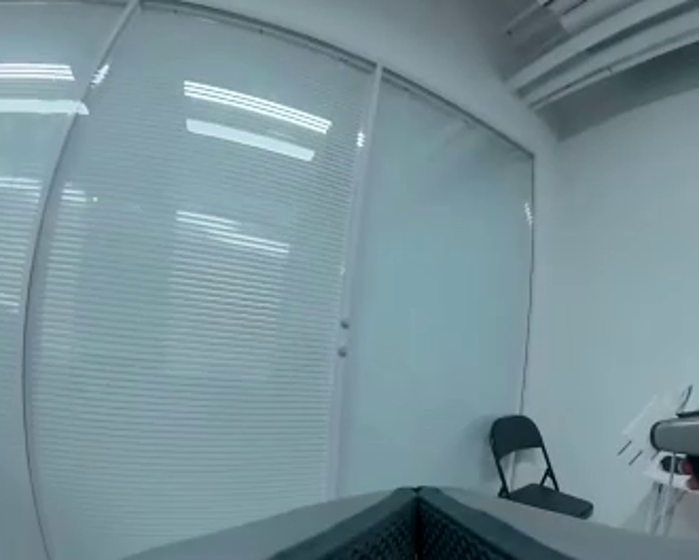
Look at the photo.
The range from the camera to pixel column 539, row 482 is 55 in.
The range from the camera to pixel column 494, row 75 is 69 in.
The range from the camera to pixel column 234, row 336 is 43 in.
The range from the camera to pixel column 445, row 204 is 59 in.
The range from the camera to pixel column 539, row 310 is 64 in.
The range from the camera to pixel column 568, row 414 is 56 in.
